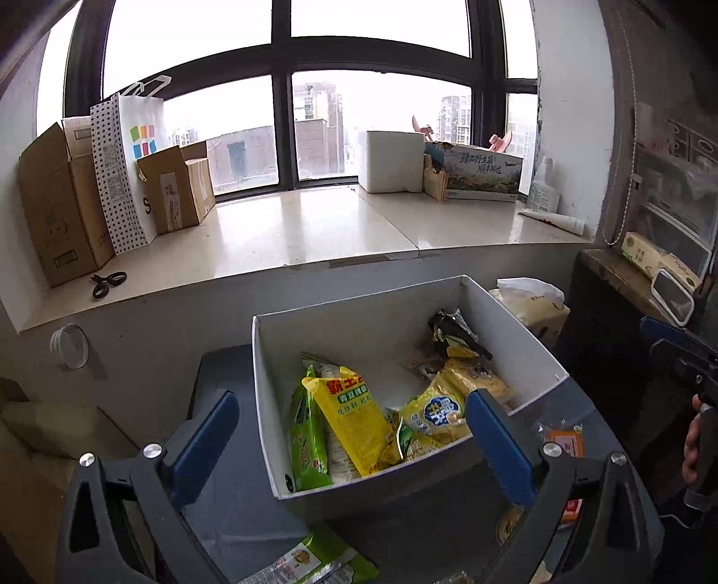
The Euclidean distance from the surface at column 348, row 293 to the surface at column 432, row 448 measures 10.1 inches.
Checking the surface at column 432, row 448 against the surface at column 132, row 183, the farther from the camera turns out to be the surface at column 132, row 183.
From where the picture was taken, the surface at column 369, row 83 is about 26.7 inches away.
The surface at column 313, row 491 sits 5.9 inches from the camera.
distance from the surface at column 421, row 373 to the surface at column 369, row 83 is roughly 35.1 inches
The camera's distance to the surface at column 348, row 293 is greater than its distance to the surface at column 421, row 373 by 2.8 inches.
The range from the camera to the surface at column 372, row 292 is 17.1 inches.
